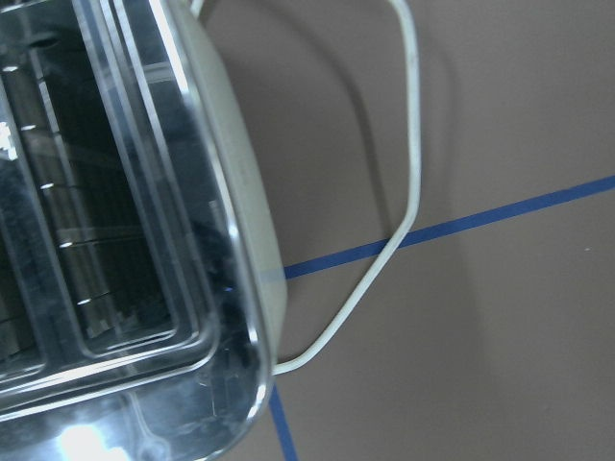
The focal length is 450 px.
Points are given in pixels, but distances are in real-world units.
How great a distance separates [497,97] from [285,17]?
17.3cm

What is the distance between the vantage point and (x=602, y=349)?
0.348 metres

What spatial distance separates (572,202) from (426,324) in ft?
0.492

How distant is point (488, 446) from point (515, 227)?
0.176m

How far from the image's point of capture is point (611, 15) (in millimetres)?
345

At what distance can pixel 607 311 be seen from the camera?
35.0cm

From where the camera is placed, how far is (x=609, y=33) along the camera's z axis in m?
0.346

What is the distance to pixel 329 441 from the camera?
1.163 feet

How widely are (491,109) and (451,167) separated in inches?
2.18

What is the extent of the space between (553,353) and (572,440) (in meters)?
0.076

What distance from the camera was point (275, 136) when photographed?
1.118 feet

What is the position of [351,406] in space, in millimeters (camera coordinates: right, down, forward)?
(34, 135, 346)

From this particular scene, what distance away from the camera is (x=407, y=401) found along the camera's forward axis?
0.346 metres

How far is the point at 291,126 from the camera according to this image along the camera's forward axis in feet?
1.109

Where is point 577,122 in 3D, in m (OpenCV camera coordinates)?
(0.211, -0.086, 0.348)

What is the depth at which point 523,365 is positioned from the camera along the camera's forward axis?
0.345 m

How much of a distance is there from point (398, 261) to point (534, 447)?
0.187m

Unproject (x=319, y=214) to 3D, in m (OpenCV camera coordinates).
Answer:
(0.009, -0.013, 0.339)
